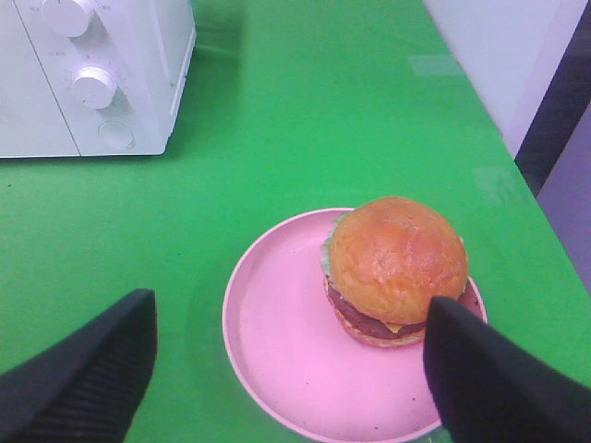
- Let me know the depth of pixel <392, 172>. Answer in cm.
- 51.0cm
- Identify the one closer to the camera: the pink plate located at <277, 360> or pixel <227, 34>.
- the pink plate located at <277, 360>
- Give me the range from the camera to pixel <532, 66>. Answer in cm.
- 50.8cm
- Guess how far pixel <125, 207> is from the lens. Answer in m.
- 0.477m
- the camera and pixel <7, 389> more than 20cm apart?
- no
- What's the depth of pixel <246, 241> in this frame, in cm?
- 44.4cm
